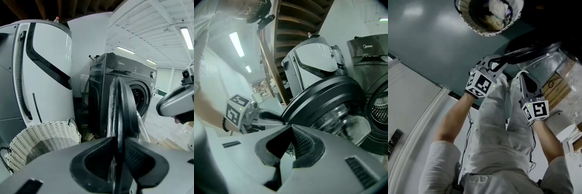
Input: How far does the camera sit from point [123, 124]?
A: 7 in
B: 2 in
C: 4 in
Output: C
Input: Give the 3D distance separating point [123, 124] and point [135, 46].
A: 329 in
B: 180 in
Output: B
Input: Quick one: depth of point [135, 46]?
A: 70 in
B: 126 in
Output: B
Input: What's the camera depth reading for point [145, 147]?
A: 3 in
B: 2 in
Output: B
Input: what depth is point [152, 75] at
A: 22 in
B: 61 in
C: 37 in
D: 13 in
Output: A
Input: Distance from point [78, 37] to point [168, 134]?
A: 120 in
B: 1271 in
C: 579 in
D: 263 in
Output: A
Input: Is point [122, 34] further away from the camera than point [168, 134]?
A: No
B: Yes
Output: B
